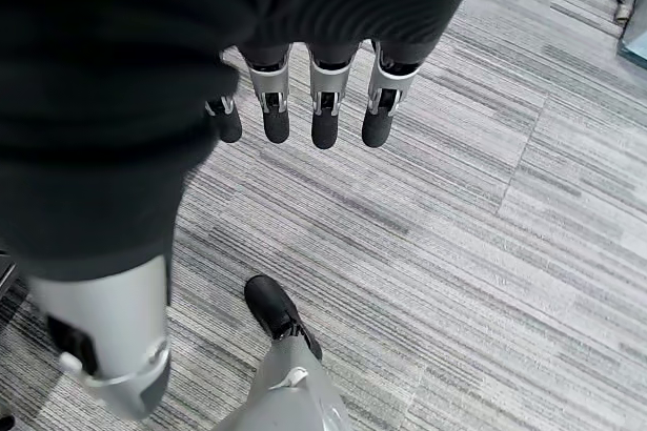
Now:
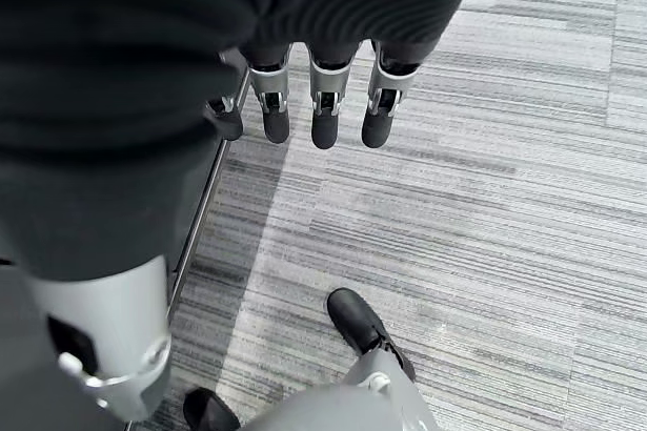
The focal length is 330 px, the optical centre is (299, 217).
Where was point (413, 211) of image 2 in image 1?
[310, 245]
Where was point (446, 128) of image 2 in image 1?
[362, 176]
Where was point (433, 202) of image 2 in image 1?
[330, 241]
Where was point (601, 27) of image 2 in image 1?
[522, 125]
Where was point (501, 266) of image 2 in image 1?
[369, 316]
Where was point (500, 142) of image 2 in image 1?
[403, 203]
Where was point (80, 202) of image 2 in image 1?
on the gripper
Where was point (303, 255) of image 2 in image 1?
[194, 260]
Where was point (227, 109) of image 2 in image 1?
on the gripper
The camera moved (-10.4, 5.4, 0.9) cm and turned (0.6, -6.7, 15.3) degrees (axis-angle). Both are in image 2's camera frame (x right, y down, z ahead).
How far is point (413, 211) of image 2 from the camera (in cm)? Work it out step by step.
Same point in image 1: (310, 245)
Lens distortion: small
With the camera's turn undone = (310, 245) rotated by (-0.6, 6.7, -15.3) degrees = (356, 240)
Disparity in x = 356 - 413 = -57 px
Pixels from centre = 356 - 299 = 57 px
Depth = (focal length × move right - pixels from centre × move ahead) / disparity = (330 × (-10.4) - 57 × 0.9) / (-57) = (-3432 - 51.3) / (-57) = -3483.3 / (-57) = 61.1 cm
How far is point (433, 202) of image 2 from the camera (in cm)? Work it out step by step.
Same point in image 1: (330, 241)
Lens distortion: small
With the camera's turn undone = (330, 241) rotated by (-0.6, 6.7, -15.3) degrees = (375, 231)
Disparity in x = 375 - 433 = -58 px
Pixels from centre = 375 - 299 = 76 px
Depth = (focal length × move right - pixels from centre × move ahead) / disparity = (330 × (-10.4) - 76 × 0.9) / (-58) = (-3432 - 68.4) / (-58) = -3500.4 / (-58) = 60.4 cm
